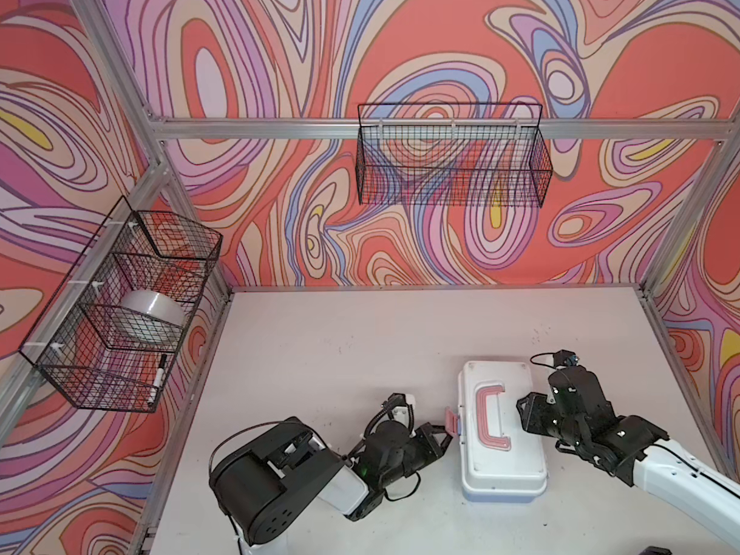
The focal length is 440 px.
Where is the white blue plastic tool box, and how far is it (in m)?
(502, 461), 0.790 m
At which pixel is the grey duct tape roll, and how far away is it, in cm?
(162, 306), 75.1 cm
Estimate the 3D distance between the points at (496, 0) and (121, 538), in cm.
119.4
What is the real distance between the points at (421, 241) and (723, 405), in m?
0.802
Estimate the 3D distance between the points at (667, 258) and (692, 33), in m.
0.542
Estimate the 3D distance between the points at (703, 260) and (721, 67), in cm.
41.2
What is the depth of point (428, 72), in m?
0.875
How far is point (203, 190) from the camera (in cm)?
104.1
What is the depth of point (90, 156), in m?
0.771
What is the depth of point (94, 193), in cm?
78.5
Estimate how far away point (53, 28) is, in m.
0.701
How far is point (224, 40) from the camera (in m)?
0.820
